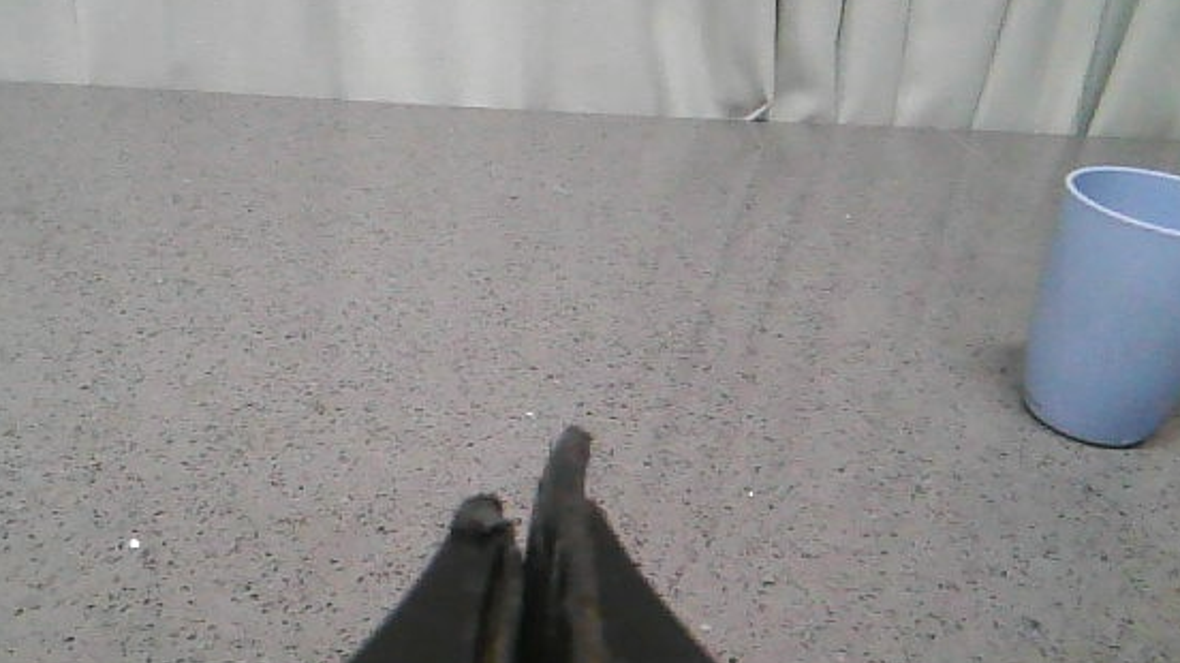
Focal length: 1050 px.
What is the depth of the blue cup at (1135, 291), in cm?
45.3
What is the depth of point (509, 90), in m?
0.83
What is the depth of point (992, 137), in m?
0.86
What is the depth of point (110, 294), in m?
0.51
